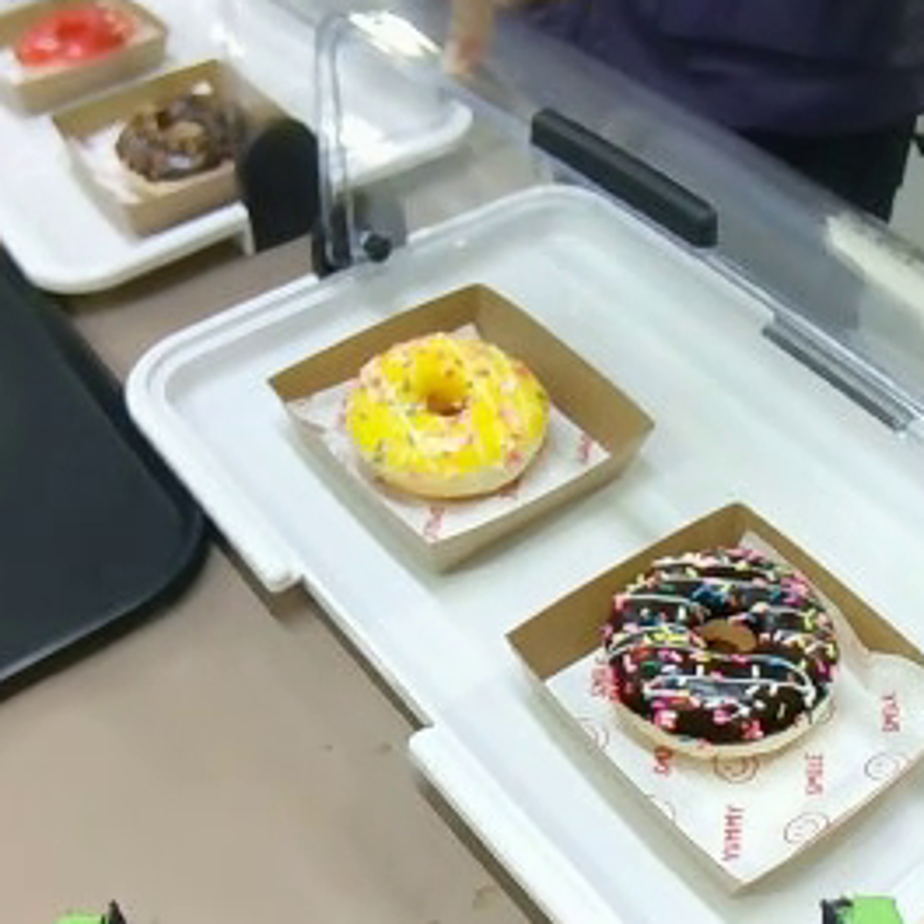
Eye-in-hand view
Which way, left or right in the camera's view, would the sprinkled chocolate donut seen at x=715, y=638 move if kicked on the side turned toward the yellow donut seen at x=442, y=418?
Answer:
Right
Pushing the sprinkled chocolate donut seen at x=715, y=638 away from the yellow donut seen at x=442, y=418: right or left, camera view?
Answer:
Right
